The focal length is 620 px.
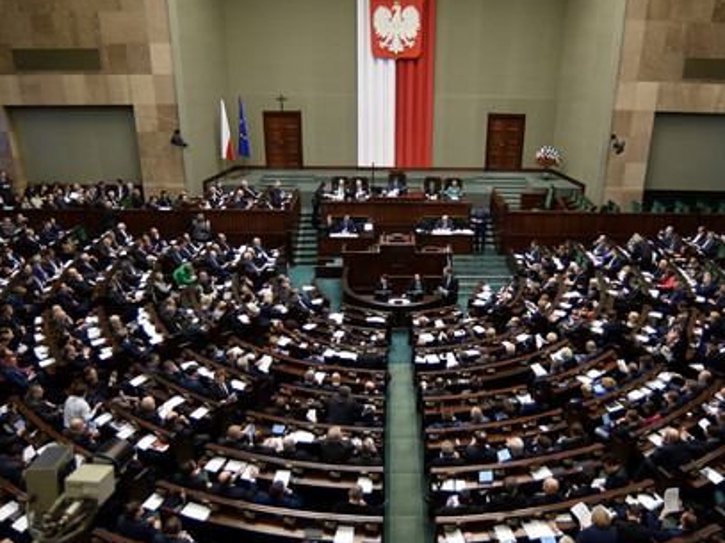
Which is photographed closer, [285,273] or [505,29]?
[285,273]

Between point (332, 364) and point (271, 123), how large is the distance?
13.7m

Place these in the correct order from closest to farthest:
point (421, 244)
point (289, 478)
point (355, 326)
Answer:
point (289, 478)
point (355, 326)
point (421, 244)

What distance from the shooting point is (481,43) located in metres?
20.7

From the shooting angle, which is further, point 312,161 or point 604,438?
point 312,161

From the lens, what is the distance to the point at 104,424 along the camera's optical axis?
26.9ft

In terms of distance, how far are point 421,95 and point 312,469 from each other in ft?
53.7

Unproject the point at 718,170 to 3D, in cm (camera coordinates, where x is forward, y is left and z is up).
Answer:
(1844, -1113, 316)

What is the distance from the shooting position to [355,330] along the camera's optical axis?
11.6 metres

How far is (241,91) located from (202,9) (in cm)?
332

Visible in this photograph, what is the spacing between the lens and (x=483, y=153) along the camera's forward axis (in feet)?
71.6

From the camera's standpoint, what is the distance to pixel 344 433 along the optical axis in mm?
8075

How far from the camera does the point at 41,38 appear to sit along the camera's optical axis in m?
17.8

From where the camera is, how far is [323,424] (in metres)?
8.37

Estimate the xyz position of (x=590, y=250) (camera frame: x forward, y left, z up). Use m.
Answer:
(15.71, -5.95, 0.56)

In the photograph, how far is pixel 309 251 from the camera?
17.1 metres

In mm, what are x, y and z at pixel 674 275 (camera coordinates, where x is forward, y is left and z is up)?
(12751, -6645, -78)

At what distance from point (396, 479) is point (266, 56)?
16.8m

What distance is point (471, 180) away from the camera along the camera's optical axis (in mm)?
20805

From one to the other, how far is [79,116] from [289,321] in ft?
38.1

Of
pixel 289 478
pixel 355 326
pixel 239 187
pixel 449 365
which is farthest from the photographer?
pixel 239 187

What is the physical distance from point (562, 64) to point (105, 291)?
1637 cm

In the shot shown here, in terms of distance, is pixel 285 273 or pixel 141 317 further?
pixel 285 273
